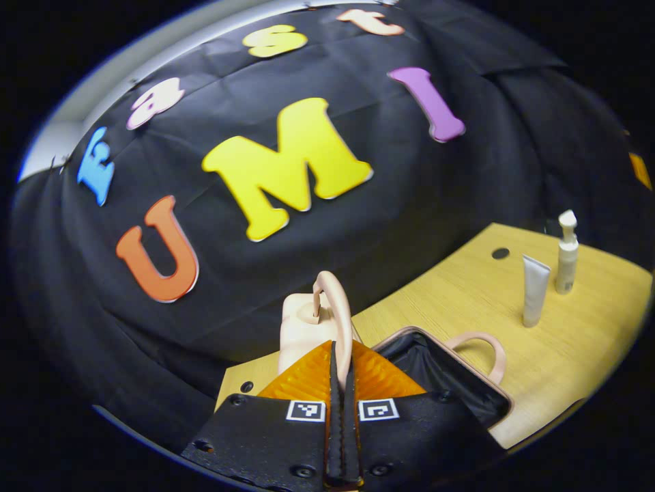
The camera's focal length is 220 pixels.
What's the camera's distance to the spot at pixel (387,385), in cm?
The spot at pixel (387,385) is at a depth of 7.6cm.
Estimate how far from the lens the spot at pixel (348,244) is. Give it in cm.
The estimated depth of the spot at pixel (348,244) from the camera is 49.1cm.
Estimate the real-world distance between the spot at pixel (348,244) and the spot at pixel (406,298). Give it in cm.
Taking depth into account, the spot at pixel (348,244) and the spot at pixel (406,298) are 20.7cm apart.
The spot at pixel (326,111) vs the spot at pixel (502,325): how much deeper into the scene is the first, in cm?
The depth offset of the spot at pixel (326,111) relative to the spot at pixel (502,325) is 14.4cm.
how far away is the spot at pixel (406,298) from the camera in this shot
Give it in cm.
The spot at pixel (406,298) appears at a camera distance of 48.9cm.
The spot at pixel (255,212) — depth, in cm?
From where the picture was taken, the spot at pixel (255,212) is about 45.2cm away.
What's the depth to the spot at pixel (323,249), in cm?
The depth of the spot at pixel (323,249) is 48.8cm.
